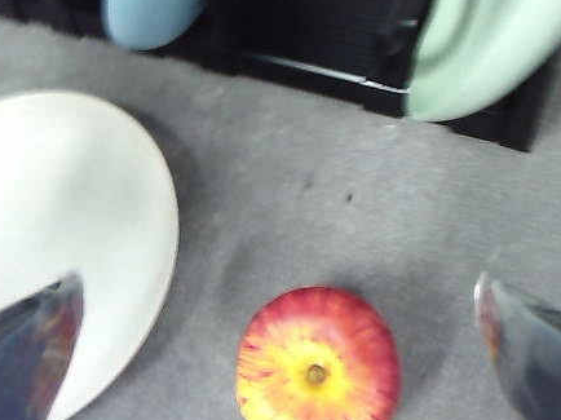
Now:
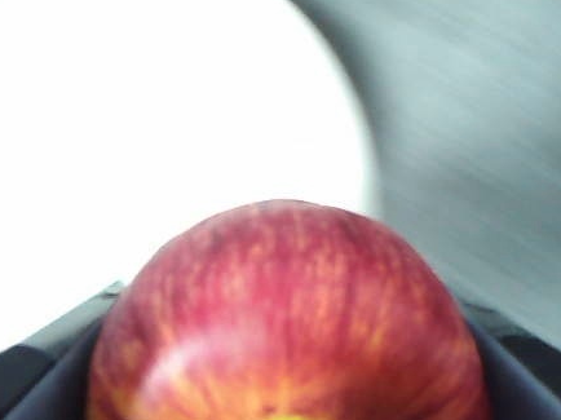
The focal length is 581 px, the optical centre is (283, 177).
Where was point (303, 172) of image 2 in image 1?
[146, 215]
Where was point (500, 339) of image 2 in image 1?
on the gripper
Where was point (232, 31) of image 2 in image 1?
[96, 139]
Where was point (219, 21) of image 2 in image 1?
[88, 134]
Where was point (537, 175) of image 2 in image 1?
[292, 194]
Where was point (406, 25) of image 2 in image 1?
[207, 122]
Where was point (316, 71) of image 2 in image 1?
[145, 150]
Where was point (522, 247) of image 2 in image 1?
[289, 238]
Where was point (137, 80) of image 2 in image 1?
[38, 182]
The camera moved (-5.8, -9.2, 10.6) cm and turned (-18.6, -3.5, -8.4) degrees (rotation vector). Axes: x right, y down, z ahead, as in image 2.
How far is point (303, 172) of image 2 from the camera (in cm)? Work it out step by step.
Same point in image 1: (146, 215)
Lens distortion: small
With the camera's turn undone = (146, 215) rotated by (18.6, 3.5, 8.4) degrees = (189, 5)
Disparity in y = 5 - 172 = -167 px
Pixels from centre = 5 - 177 = -172 px
Depth = (focal length · move down - pixels from centre · move ahead) / disparity = (581 · (-9.2) - (-172) · 10.6) / (-167) = (-5345.2 - (-1823.2)) / (-167) = -3522 / (-167) = 21.1 cm
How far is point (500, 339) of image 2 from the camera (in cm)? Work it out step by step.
Same point in image 1: it moves with the camera, so can't triangulate
Depth ≈ 10.1 cm
